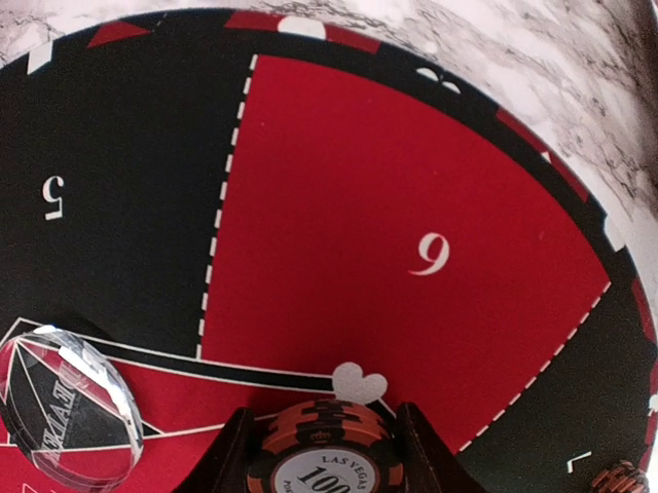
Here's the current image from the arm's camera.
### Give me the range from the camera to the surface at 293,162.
Estimated at 3.7 inches.

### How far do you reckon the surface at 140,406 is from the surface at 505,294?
Looks like 4.6 inches.

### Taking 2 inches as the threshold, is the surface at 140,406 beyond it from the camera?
yes

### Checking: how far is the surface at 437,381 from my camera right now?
Estimated at 3.8 inches.

